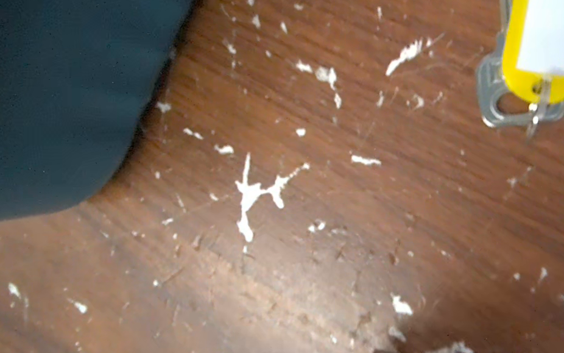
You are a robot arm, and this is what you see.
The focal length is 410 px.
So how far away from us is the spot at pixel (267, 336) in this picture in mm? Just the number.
142
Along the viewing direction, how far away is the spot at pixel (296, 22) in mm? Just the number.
141
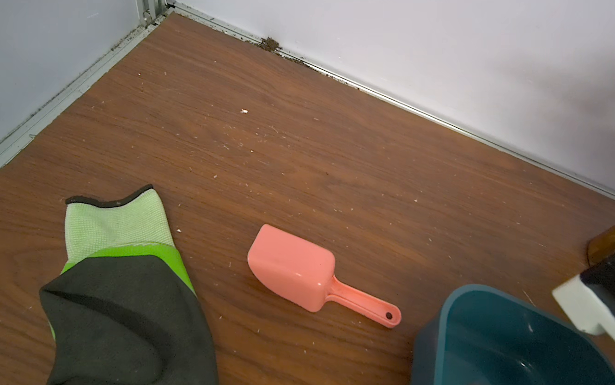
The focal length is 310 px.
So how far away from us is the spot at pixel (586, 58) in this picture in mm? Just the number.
436
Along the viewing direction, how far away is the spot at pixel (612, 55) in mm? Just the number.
426
